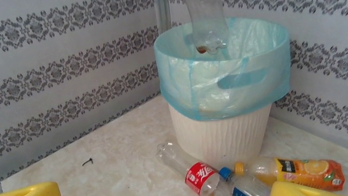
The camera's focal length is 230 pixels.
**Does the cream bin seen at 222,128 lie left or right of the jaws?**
right

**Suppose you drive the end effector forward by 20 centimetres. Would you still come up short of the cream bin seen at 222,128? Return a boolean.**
true

